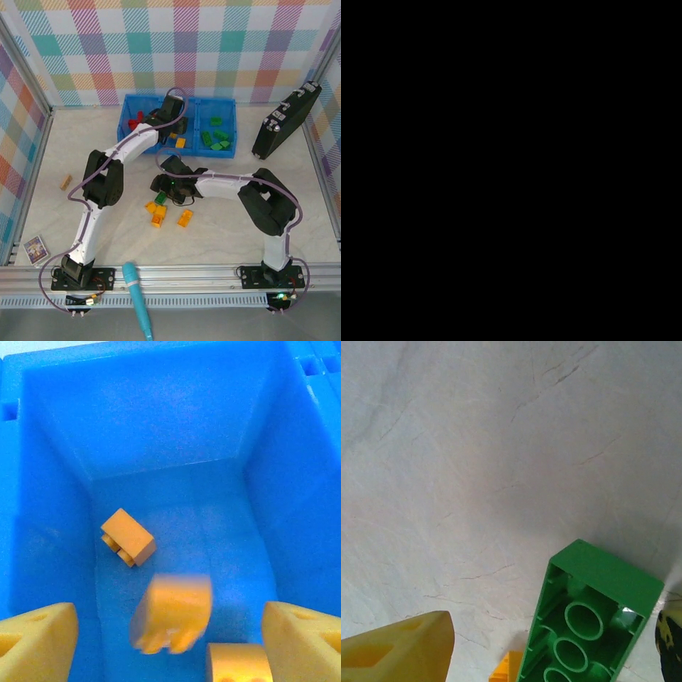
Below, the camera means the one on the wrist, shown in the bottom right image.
Distance from the claw tips to the green brick @ (593, 622) is estimated at 0.013 m.
